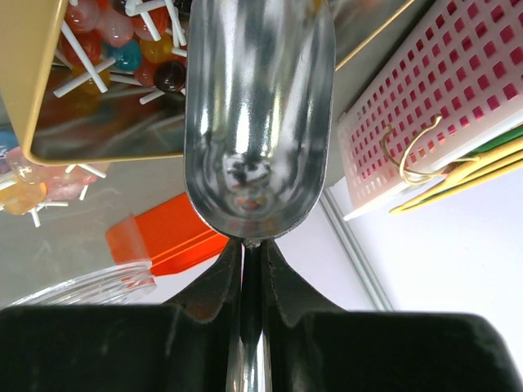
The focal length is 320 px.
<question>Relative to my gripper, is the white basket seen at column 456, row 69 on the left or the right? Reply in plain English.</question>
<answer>The white basket seen at column 456, row 69 is positioned to the gripper's right.</answer>
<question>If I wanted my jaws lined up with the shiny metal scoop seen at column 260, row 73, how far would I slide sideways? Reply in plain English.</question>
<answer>To be in line with the shiny metal scoop, the fingertips should slide 0.3 cm to the right.</answer>
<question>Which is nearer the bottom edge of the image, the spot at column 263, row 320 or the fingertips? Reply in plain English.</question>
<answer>The spot at column 263, row 320 is nearer the bottom of the image than the fingertips.</answer>
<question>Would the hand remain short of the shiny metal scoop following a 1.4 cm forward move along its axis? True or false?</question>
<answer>true</answer>
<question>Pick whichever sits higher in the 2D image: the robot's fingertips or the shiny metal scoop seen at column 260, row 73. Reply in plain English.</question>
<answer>In the 2D image, the shiny metal scoop seen at column 260, row 73 appears higher than the robot's fingertips.</answer>
